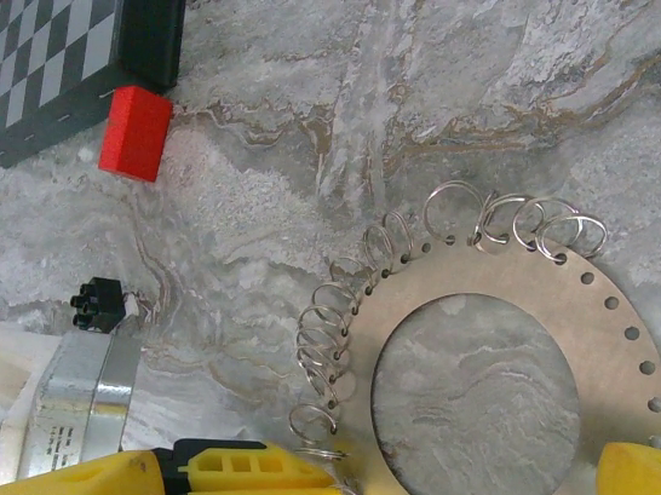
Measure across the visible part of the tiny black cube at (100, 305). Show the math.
Real size ≈ 3.5 cm
Opposite edges: (77, 308), (124, 302)
Size in pixels = sqrt((124 - 77)^2 + (308 - 302)^2) = 47 px
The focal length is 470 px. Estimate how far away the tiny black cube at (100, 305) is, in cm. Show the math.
Distance = focal length * real size / size in pixels = 470 * 3.5 / 47 = 35.0 cm
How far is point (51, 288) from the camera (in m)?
0.430
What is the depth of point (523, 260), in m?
0.176
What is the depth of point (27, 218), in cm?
49.1
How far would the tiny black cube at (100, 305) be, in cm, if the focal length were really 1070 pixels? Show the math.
Distance = focal length * real size / size in pixels = 1070 * 3.5 / 47 = 79.7 cm
